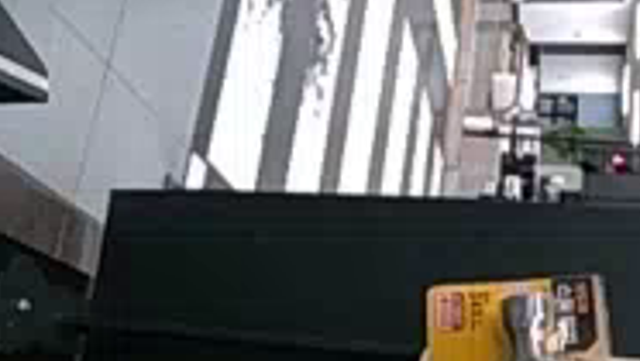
Along the viewing direction, how far away is the spot at x=263, y=173? Report lengths in centimeters. A rough figure will do. Tell me briefly. -> It's roughly 233cm from the lens.
Who is nearer to the camera, the spot at x=586, y=46 or the spot at x=363, y=290? Tell me briefly. -> The spot at x=363, y=290 is nearer.
If I'm looking through this camera, how far away is the spot at x=111, y=242? Report lengths in centimeters. A rough figure will do. Tell me briefly. -> 54cm, roughly.
What's the distance from my viewpoint to the spot at x=359, y=297? Report lengths in centimeters. A rough figure will do. Tell me briefly. -> Maybe 49cm.
